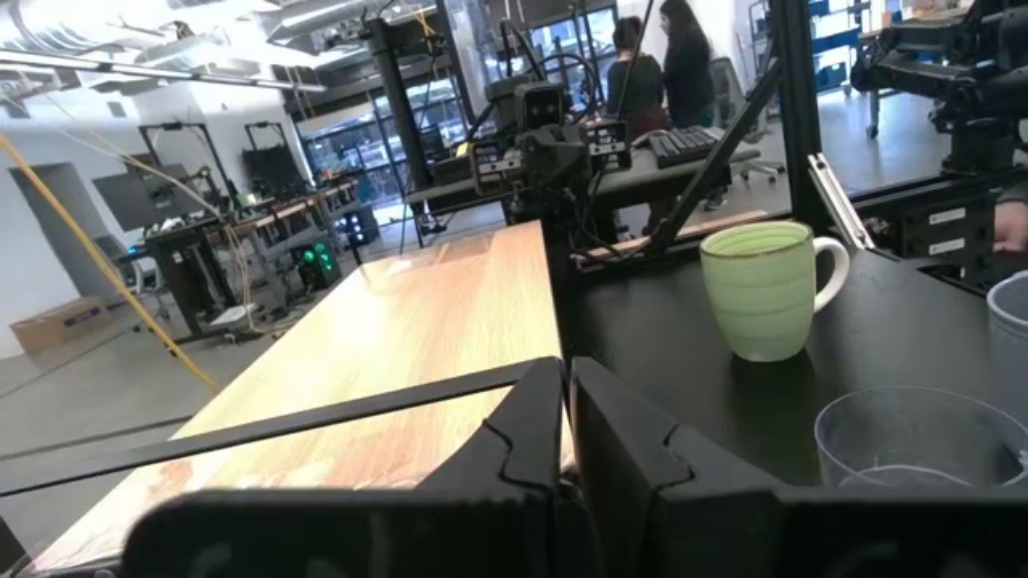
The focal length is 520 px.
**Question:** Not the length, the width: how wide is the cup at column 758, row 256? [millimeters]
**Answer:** 122 mm.

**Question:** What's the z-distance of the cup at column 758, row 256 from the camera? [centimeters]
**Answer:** 39.9 cm.

